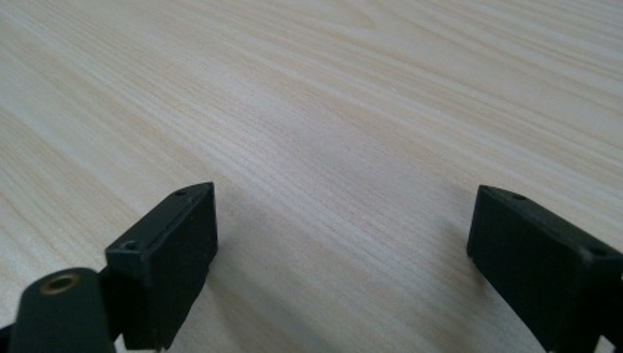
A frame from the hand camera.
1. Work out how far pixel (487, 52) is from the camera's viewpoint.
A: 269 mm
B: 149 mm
B
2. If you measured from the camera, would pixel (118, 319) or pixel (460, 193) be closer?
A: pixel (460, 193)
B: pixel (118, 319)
B
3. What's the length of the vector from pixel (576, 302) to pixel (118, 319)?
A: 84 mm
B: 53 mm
A
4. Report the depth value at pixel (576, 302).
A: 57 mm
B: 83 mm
A
